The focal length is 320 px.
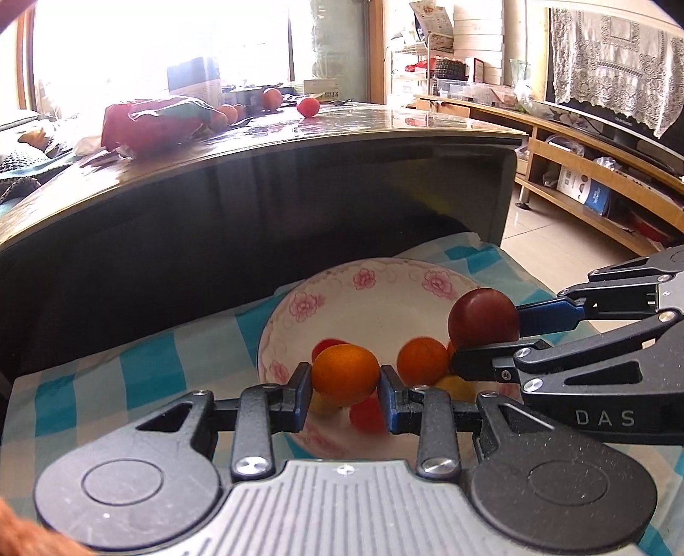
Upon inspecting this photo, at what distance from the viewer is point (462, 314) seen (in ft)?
0.509

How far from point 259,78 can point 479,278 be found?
2.484 meters

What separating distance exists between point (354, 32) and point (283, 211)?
106.77 inches

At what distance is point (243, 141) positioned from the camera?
0.674 feet

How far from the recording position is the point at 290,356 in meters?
0.212

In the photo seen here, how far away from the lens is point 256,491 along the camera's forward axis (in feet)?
0.168

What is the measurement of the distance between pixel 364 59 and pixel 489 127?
257.7cm

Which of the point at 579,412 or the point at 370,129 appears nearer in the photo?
the point at 579,412

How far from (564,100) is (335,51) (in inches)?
75.65

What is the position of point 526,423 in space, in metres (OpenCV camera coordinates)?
(0.052, 0.036, 0.074)

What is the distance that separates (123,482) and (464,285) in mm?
242

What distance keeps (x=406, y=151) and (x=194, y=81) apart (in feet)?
1.268

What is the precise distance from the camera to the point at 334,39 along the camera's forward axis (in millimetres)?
1938

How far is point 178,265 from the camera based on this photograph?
214mm

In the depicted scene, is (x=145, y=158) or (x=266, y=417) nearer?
(x=266, y=417)

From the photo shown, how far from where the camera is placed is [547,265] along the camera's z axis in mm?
793

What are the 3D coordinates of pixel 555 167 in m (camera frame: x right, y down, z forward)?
(0.825, -0.501, 0.956)

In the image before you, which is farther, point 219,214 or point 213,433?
point 219,214

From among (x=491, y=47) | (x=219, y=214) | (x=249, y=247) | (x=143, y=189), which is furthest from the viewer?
(x=491, y=47)

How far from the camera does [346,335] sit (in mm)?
232

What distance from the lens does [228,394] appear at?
0.204 m

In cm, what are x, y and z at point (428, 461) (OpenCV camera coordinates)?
(1.9, 3.6, 6.1)

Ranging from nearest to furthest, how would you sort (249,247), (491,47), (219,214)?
(219,214)
(249,247)
(491,47)
